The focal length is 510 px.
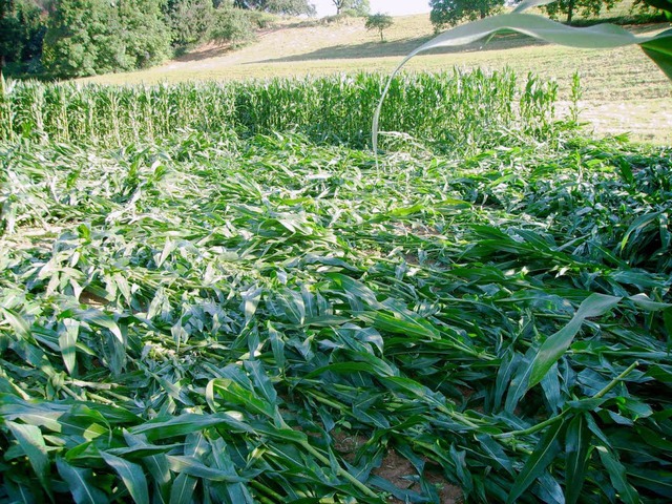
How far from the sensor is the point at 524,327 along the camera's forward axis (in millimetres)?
2492

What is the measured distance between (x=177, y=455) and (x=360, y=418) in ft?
2.39

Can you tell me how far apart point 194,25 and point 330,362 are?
166 feet

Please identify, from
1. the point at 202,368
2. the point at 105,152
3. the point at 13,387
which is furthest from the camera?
the point at 105,152

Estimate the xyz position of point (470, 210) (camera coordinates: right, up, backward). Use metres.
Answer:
(1.17, 0.36, -4.45)

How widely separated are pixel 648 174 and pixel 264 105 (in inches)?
276

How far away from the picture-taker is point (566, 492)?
4.95 ft

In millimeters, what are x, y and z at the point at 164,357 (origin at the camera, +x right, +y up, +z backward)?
(-800, -492, -2385)

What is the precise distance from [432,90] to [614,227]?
523cm

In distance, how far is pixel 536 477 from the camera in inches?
62.4

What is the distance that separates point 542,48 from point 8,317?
26856mm

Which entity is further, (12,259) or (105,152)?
(105,152)

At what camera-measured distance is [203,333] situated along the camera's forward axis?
8.39 feet

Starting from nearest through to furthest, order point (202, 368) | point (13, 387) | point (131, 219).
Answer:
point (13, 387)
point (202, 368)
point (131, 219)

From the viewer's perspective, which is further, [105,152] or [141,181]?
[105,152]

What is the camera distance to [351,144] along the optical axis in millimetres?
8805

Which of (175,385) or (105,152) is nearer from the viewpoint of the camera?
(175,385)

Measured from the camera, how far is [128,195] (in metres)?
5.03

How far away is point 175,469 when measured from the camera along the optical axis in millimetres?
1443

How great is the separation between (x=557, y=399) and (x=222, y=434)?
50.5 inches

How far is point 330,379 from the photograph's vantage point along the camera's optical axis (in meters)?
2.22

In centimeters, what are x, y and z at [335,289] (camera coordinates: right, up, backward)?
(0, -21, -281)

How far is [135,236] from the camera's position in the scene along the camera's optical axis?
387 cm
